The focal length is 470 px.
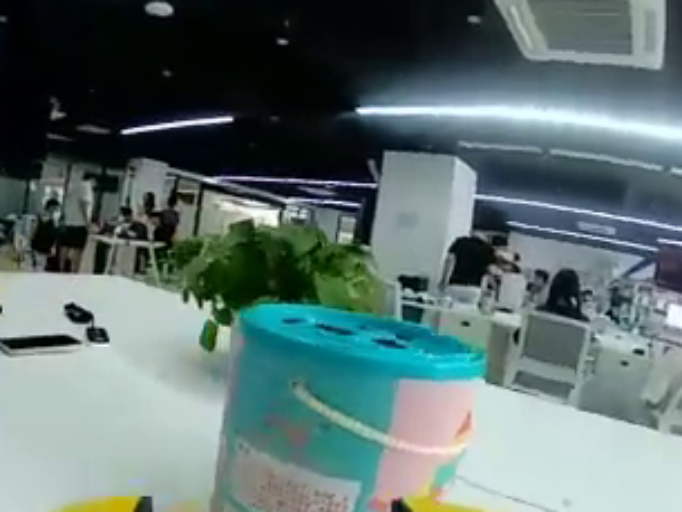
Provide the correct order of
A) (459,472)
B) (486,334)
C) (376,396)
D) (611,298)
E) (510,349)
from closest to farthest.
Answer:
(376,396) → (459,472) → (510,349) → (486,334) → (611,298)

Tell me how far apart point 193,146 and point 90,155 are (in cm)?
146.5

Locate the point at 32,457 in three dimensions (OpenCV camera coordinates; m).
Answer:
(-0.312, 0.208, 0.374)

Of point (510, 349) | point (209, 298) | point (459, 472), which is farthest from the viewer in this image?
point (510, 349)

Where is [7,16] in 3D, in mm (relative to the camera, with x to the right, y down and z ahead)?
(-2756, -2209, 2937)

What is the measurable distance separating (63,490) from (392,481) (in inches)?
11.92

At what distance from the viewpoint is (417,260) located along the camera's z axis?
18.988 feet

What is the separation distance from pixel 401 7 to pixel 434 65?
2.736 ft

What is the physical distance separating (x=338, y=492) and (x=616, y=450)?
28.97 inches

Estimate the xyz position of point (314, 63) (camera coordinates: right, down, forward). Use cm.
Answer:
(-18.3, -170.4, 391.7)

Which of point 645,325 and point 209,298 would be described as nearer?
point 209,298

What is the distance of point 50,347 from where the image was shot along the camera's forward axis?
2.370 feet

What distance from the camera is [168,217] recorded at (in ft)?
18.767

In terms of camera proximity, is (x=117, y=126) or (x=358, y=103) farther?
(x=117, y=126)

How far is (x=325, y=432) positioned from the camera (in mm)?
279

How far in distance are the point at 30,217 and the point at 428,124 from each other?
5.180m

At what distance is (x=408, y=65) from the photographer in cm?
369.1

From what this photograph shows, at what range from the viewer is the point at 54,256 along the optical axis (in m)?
5.426

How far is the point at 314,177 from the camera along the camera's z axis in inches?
228.93

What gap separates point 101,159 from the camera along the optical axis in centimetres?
566.1

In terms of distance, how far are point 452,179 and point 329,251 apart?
5.144 m

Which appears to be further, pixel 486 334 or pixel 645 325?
pixel 645 325

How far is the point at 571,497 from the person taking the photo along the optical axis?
52.8 cm
